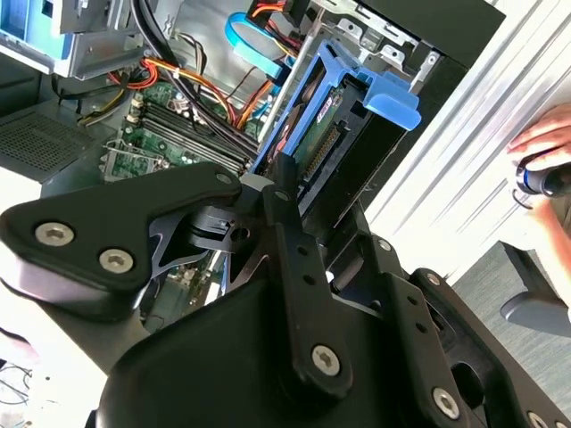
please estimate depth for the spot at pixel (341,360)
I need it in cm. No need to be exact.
The camera is 7 centimetres from the spot at pixel (341,360).

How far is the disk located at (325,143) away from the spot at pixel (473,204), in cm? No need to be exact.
That's roughly 42 centimetres.

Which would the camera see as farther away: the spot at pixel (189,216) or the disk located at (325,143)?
That would be the disk located at (325,143).

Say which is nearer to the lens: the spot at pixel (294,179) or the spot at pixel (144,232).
The spot at pixel (144,232) is closer.

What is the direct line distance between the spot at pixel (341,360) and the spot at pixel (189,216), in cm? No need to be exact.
Somewhere around 6 centimetres.

